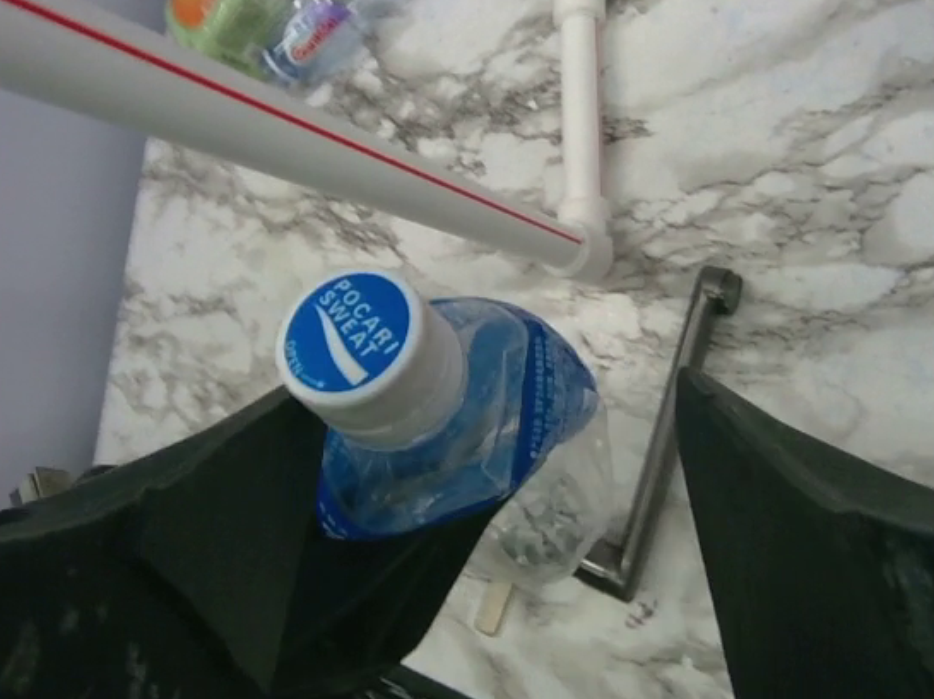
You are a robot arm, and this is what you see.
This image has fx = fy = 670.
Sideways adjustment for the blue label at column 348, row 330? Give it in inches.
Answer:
It comes to 1.1 in to the left.
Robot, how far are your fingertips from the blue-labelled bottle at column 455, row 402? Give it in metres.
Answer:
Estimated at 0.015 m.
